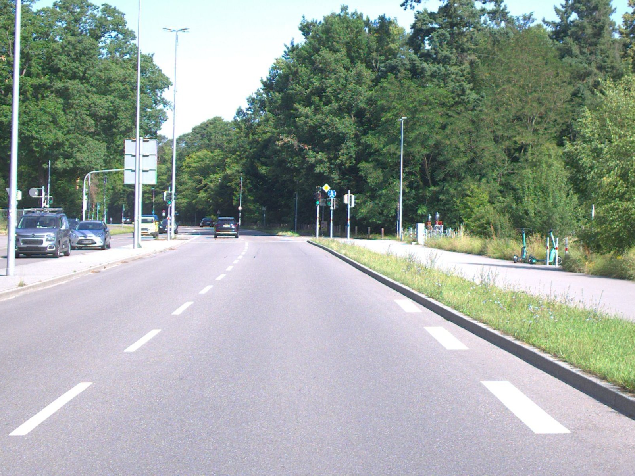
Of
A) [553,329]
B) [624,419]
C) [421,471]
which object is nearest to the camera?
[421,471]

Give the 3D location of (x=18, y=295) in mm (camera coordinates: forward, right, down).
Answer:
(26580, -5832, 1119)

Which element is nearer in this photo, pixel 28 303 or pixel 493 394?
pixel 493 394

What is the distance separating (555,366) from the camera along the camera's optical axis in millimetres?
13304

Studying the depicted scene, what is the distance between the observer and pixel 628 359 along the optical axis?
12312 millimetres

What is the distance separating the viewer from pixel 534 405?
36.2ft

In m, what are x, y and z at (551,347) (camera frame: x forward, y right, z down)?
(14.13, 2.43, 1.14)

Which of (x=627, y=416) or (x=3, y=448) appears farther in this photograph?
(x=627, y=416)

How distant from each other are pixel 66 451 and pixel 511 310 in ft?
36.4

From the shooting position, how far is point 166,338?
56.3 feet

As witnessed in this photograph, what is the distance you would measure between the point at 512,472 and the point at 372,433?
1656mm

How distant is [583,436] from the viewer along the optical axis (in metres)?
9.50

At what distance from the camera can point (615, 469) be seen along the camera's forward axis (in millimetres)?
8238

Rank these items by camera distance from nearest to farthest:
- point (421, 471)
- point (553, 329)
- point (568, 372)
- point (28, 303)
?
point (421, 471) → point (568, 372) → point (553, 329) → point (28, 303)

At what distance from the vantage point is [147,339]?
17.1 metres

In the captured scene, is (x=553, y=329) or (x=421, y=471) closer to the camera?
(x=421, y=471)

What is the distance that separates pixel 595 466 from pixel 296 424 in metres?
2.55

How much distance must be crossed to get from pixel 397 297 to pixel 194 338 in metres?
8.43

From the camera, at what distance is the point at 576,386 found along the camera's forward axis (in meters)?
12.2

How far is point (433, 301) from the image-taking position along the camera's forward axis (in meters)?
23.3

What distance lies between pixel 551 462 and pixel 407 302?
1526cm

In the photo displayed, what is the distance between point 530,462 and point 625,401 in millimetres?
2411

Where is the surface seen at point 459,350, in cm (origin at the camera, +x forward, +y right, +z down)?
(1543, 161, 127)
